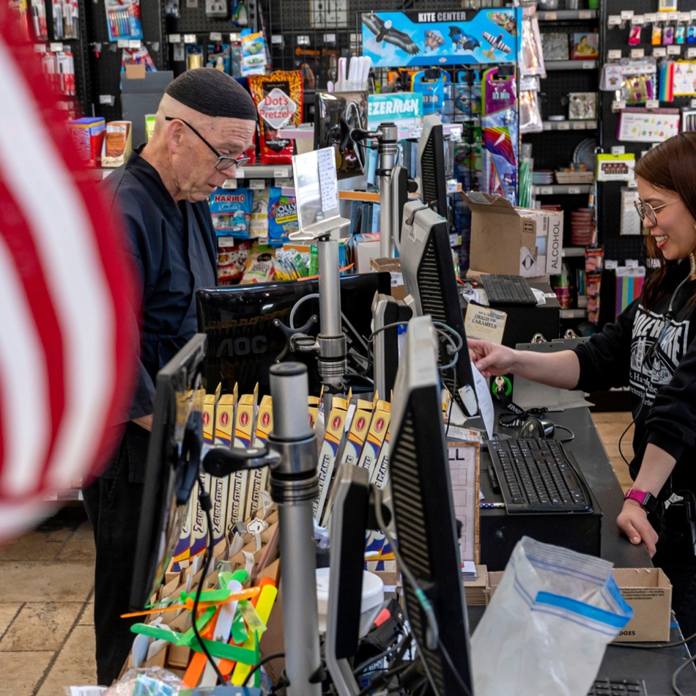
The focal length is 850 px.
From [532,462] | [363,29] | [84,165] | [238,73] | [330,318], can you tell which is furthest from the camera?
[238,73]

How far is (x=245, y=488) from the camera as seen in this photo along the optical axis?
1684 millimetres

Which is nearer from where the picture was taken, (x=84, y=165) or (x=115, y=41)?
(x=84, y=165)

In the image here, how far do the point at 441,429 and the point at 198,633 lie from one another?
554 mm

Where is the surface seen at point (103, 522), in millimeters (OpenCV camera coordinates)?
(-608, 435, 2113)

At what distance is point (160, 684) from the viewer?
1136 millimetres

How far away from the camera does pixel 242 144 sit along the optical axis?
213 cm

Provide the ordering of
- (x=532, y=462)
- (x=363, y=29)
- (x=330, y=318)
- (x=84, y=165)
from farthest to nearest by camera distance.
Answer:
(x=363, y=29), (x=532, y=462), (x=330, y=318), (x=84, y=165)

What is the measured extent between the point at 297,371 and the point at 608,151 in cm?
544

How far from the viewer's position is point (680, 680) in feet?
4.50

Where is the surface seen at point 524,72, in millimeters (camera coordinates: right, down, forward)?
(1132, -1770, 5461)

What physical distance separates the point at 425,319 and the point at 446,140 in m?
3.13

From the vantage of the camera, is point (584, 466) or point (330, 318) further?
point (584, 466)

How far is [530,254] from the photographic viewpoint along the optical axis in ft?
12.0

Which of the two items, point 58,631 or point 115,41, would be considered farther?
point 115,41

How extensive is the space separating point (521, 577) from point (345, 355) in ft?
2.47

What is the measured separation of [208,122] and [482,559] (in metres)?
1.21

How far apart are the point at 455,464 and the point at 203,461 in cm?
82

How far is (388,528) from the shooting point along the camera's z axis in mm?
876

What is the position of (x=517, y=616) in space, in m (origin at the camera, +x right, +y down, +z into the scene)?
(0.20, 0.32, 1.02)

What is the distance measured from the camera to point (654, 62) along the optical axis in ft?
18.4

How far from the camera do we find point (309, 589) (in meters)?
0.94

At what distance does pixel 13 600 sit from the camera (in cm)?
342
